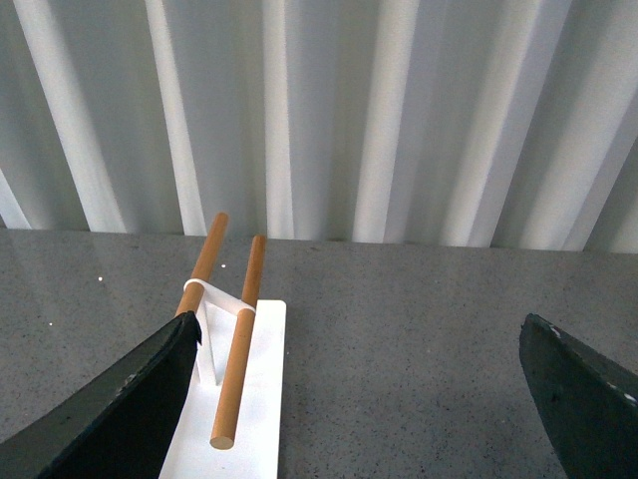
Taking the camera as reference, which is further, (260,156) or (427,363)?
(260,156)

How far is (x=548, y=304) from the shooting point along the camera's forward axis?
55.2 cm

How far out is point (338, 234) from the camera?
0.702 metres

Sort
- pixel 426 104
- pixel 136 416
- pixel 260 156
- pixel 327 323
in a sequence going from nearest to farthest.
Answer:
1. pixel 136 416
2. pixel 327 323
3. pixel 426 104
4. pixel 260 156

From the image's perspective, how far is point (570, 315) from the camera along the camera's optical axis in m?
0.533

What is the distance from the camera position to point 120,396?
0.068 m

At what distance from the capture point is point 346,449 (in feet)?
1.176

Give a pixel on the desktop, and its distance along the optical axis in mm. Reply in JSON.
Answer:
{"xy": [399, 349], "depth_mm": 466}

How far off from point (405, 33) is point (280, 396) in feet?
1.455

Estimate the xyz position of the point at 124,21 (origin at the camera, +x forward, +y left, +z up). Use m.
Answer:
(0.523, 0.258, 0.297)

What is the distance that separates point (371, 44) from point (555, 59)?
0.852 feet

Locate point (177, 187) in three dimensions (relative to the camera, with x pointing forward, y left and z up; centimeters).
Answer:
(62.3, 22.0, 9.2)

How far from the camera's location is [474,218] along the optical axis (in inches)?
25.02

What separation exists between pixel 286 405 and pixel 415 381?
14.0cm

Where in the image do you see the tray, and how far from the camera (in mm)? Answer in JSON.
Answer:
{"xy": [254, 400], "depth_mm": 394}

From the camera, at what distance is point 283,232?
66.8 centimetres

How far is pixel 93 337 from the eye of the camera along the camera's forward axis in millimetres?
461

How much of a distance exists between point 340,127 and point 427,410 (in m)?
0.400

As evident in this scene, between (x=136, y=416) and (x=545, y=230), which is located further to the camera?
(x=545, y=230)
